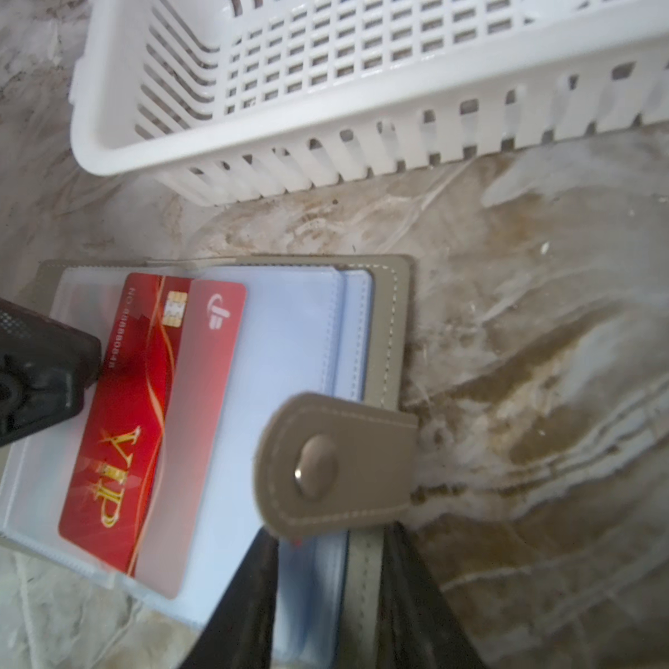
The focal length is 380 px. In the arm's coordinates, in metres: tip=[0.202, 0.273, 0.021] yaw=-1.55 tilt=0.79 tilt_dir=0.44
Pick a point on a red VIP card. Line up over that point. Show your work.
Red VIP card: pixel (146, 428)
Where the gripper would land: (337, 543)
Offset right in the picture: about -0.062 m
Offset up in the picture: about 0.027 m
Picture right, in the arm's axes = (cos(yaw), sin(yaw)) = (cos(-1.55), sin(-1.55)) = (0.021, -1.000)
Picture up, in the arm's axes = (-sin(yaw), cos(yaw)) = (1.000, 0.021)
Move = offset right * picture right + offset up * picture up = -0.062 * (0.021, -1.000) + 0.027 * (1.000, 0.021) = (0.026, 0.063) m
Target = tip + move = (0.202, 0.273) + (0.026, 0.063) = (0.228, 0.336) m
Length of the move = sqrt(0.026^2 + 0.063^2) = 0.068 m
Already lined up (within 0.02 m)? 0.068 >= 0.02, so no
